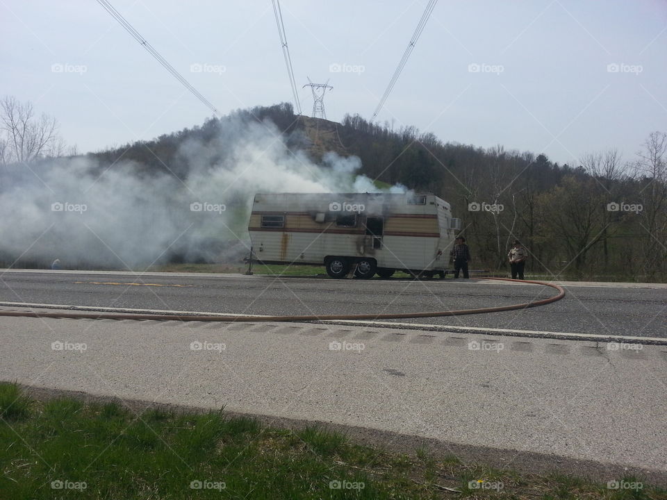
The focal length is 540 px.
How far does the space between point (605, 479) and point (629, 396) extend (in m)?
2.02

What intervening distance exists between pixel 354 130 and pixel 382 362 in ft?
80.4

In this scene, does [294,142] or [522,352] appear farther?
[294,142]

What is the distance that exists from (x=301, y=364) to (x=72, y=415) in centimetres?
280

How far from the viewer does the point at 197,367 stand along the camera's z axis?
267 inches

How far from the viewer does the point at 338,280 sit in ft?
64.8

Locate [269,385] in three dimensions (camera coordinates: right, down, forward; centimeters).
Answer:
(-71, 150, 598)

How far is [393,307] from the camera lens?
12.0 m

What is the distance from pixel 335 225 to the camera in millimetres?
21297

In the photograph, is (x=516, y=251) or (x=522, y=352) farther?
(x=516, y=251)

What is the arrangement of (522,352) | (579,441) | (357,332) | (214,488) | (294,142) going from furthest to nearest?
(294,142)
(357,332)
(522,352)
(579,441)
(214,488)

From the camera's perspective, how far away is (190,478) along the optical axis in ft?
12.0

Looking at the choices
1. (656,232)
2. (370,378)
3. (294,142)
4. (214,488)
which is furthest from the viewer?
(656,232)

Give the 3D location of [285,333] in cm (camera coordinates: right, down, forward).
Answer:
(-79, 140, 900)

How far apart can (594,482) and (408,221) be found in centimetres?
1745

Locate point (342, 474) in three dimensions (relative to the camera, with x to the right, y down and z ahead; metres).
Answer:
(0.06, 1.54, 3.69)

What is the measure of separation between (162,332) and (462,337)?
4988mm

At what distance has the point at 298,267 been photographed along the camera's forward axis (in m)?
28.7

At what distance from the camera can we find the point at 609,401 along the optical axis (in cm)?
524

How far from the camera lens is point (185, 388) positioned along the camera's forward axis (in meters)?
5.90

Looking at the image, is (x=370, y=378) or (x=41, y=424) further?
(x=370, y=378)

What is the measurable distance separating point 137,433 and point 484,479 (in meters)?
2.72

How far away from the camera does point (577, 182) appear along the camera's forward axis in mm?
43000
